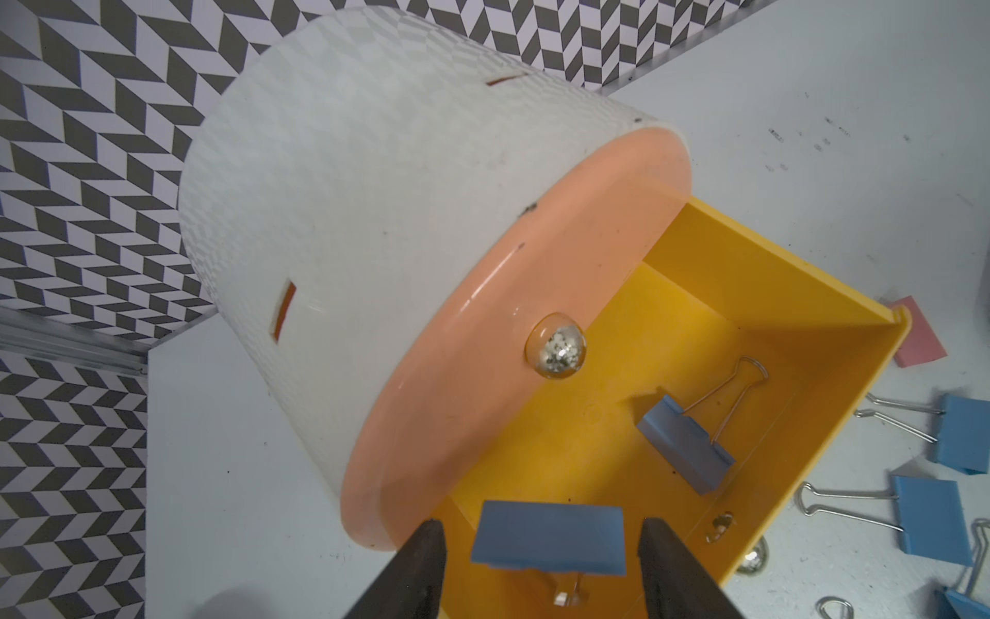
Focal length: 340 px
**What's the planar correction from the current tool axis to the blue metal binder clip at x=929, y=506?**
Right: 0.291 meters, then down: 0.127 meters

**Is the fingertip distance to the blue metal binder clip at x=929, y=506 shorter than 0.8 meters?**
Yes

